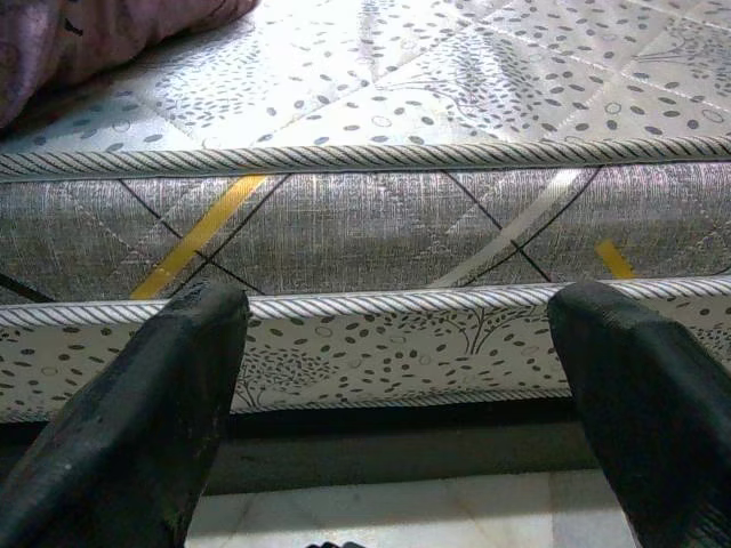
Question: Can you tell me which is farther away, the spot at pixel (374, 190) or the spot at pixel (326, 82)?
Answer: The spot at pixel (326, 82).

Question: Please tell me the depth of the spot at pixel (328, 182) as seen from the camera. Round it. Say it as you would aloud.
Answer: Twenty-one centimetres.

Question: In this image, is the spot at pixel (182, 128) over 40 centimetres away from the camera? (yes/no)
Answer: No.

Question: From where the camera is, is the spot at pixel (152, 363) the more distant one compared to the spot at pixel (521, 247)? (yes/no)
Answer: No.

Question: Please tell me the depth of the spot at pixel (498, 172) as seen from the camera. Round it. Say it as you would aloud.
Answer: Twenty-two centimetres.

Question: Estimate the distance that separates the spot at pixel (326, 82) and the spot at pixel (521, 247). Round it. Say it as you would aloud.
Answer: Fourteen centimetres.

